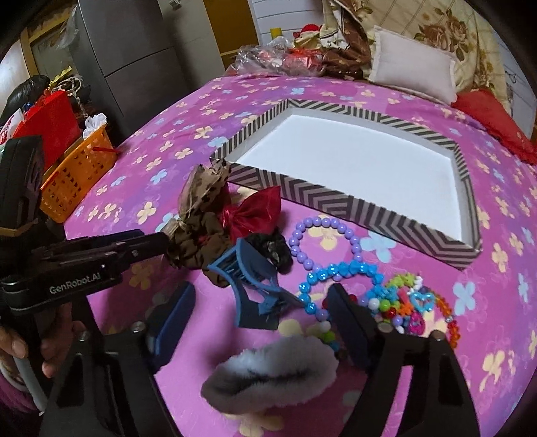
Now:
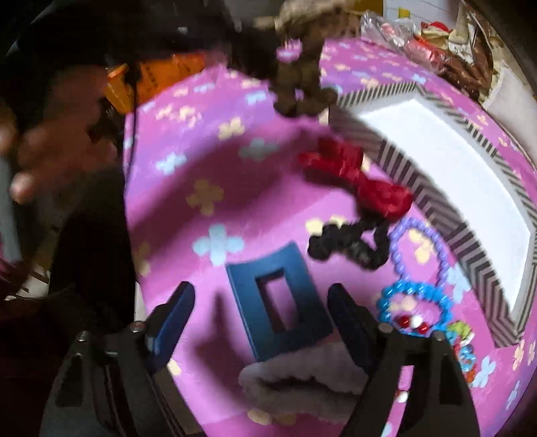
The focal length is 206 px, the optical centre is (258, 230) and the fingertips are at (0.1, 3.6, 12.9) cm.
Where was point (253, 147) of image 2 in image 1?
[165, 221]
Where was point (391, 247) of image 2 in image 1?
[292, 252]
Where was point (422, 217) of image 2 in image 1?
[316, 213]
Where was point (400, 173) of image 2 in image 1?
[281, 188]
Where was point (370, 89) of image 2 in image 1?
[246, 127]
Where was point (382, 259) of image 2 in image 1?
[287, 264]
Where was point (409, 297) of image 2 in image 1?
[330, 282]
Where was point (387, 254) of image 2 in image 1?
[292, 258]
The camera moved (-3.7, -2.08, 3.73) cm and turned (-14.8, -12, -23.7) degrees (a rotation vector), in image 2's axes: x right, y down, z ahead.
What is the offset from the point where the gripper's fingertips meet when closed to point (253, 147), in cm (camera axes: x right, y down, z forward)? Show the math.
In image 1: (165, 221)
Lens distortion: too large to triangulate
Depth ~ 21.7 cm
Right of the camera ~ -0.6 cm
Down from the camera ~ -9.3 cm
From the fingertips = (right, down, depth) - fingertips = (-0.6, -9.3, 21.7) - (0.1, 3.6, 12.9) = (-0.7, -12.9, 8.8) cm
Would the fingertips close on that exact spot? no
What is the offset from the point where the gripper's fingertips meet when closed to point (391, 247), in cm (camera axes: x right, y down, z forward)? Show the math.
In image 1: (292, 252)
Lens distortion: too large to triangulate
Depth ~ 13.6 cm
Right of the camera ~ 10.3 cm
Down from the camera ~ 1.3 cm
From the fingertips = (right, down, depth) - fingertips = (10.3, 1.3, 13.6) - (0.1, 3.6, 12.9) = (10.2, -2.3, 0.7) cm
Would the fingertips close on that exact spot? no
